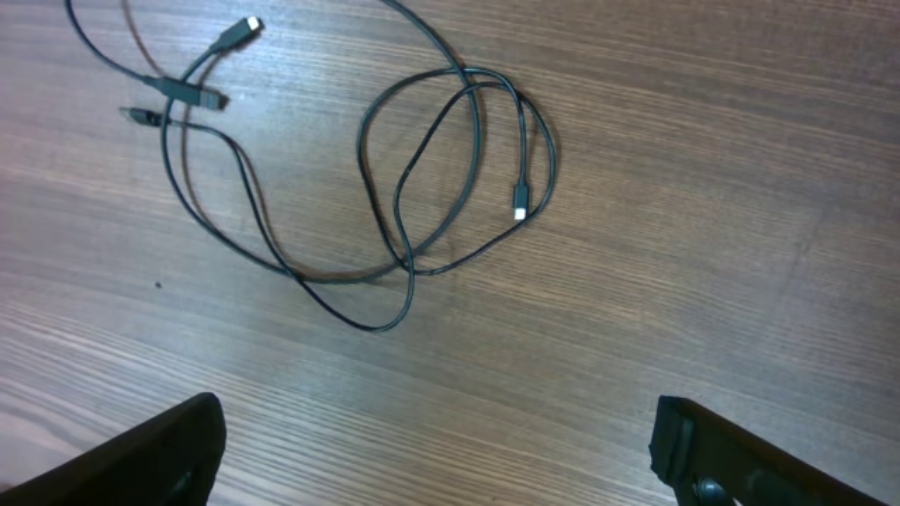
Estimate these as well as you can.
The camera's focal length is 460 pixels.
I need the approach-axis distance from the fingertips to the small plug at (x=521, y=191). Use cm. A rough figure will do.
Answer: 22 cm.
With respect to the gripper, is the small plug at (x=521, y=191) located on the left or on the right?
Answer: Right.
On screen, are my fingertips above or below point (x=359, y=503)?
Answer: Above.
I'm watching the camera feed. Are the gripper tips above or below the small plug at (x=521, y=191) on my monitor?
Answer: Below.
